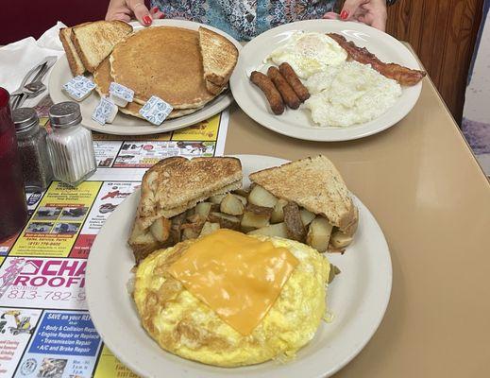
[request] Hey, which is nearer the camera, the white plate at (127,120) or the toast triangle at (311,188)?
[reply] the toast triangle
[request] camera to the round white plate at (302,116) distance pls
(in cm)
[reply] 103.6 cm
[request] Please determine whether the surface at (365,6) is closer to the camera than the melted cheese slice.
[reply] no
